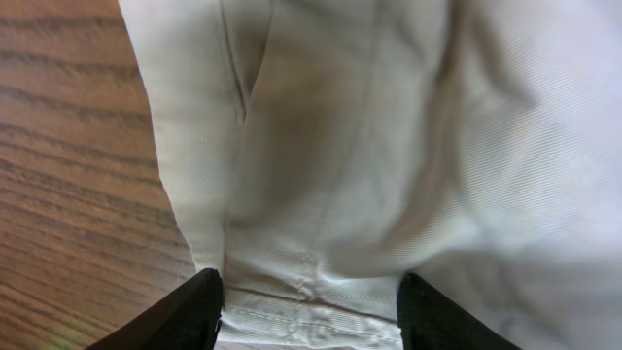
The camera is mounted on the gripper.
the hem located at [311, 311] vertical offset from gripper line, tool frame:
down by 1.1 cm
